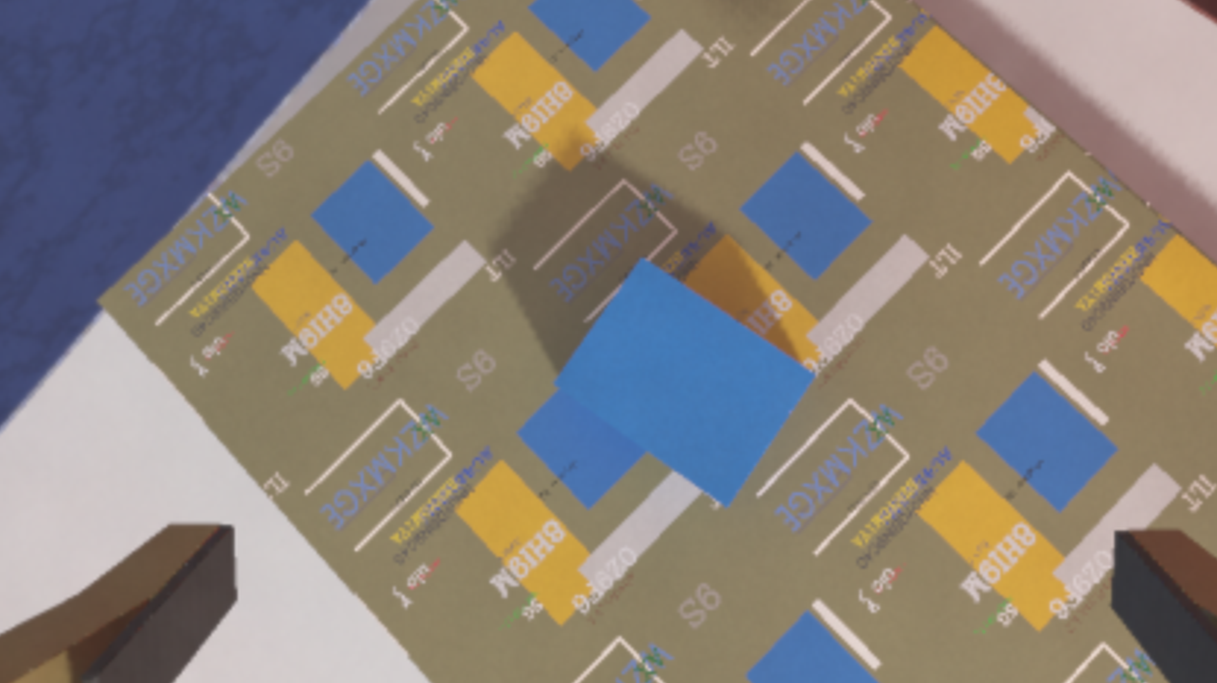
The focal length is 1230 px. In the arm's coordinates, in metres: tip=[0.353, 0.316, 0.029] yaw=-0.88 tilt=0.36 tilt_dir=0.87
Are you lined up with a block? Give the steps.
Block: pixel (684, 382)
Going straight down, the gripper lands at: (694, 542)
Gap right in the image ≈ -0.002 m
Gap up in the image ≈ 0.025 m
Image right, in the arm's axes = (cos(yaw), sin(yaw)) = (cos(-0.88), sin(-0.88)) = (0.637, -0.771)
Image up, in the arm's axes = (-sin(yaw), cos(yaw)) = (0.771, 0.637)
Move = gap right * image right + gap up * image up = -0.002 * (0.637, -0.771) + 0.025 * (0.771, 0.637) = (0.018, 0.017) m
Target = tip + move = (0.353, 0.316) + (0.018, 0.017) = (0.371, 0.333) m
Length of the move = sqrt(0.018^2 + 0.017^2) = 0.025 m
Lined up (within 0.02 m)? 0.025 >= 0.02, so no
